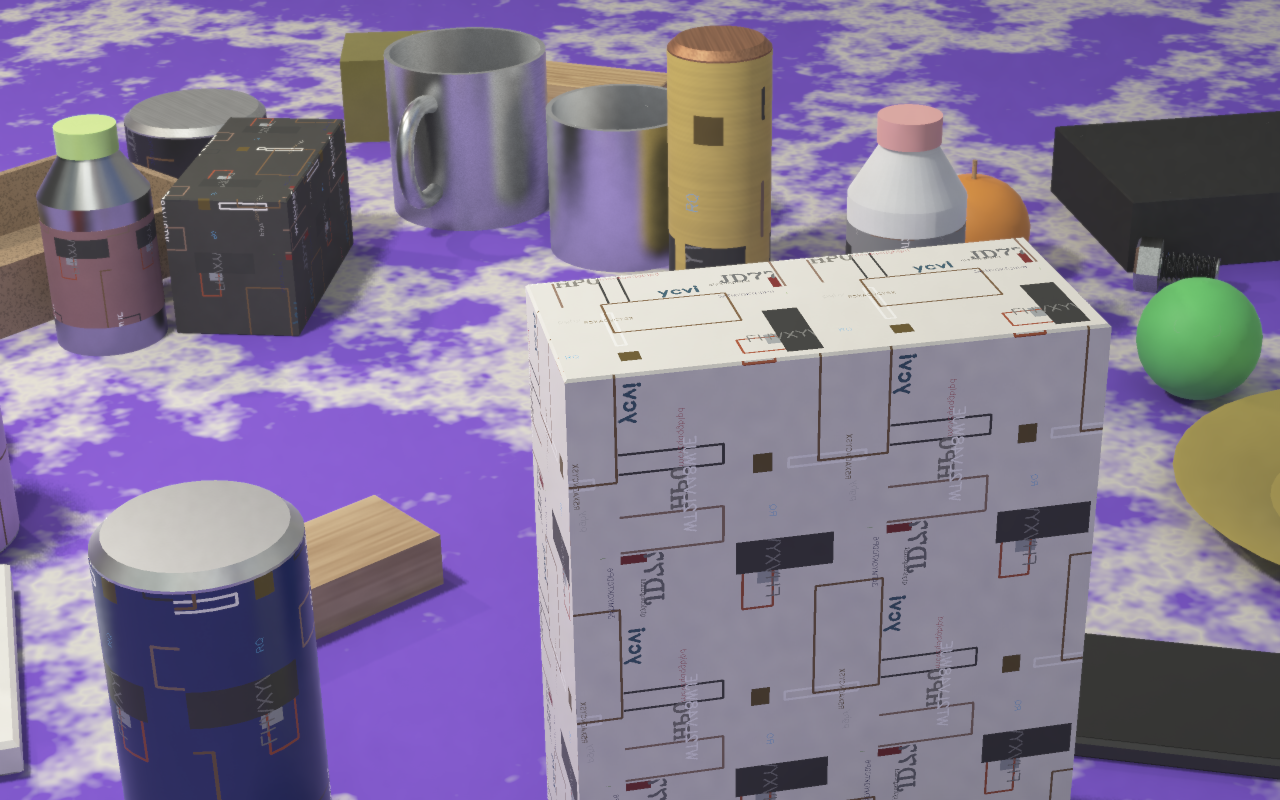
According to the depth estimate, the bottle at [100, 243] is 1040 mm from the camera.
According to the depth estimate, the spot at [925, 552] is 609 mm from the camera.
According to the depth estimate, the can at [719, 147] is 1072 mm from the camera.
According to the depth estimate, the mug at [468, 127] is 1182 mm from the camera.
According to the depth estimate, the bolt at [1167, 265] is 1107 mm from the camera.
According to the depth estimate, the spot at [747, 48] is 1058 mm from the camera.
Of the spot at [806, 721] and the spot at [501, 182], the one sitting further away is the spot at [501, 182].
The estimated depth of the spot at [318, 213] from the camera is 1113 mm.
